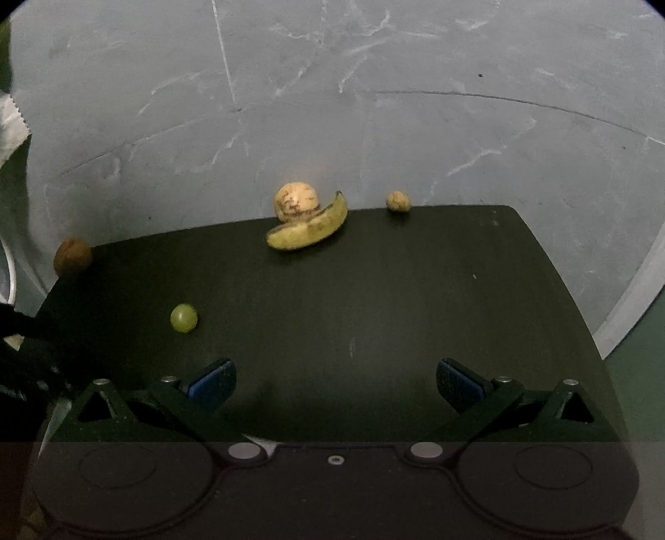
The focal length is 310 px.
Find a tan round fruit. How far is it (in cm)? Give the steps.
Position in the image: (296, 199)
Edge pixels: (274, 205), (318, 198)
Apparent size = sqrt((318 - 274)^2 + (205 - 198)^2) = 45 px
True size: about 5.4 cm
Depth = focal length * true size / apparent size = 310 * 5.4 / 45 = 37.2 cm
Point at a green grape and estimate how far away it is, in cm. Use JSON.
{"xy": [183, 317], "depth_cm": 26.6}
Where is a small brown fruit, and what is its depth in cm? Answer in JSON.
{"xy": [72, 257], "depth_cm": 34.4}
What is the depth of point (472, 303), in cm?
28.2
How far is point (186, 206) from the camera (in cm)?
39.5
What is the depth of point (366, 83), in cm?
29.1
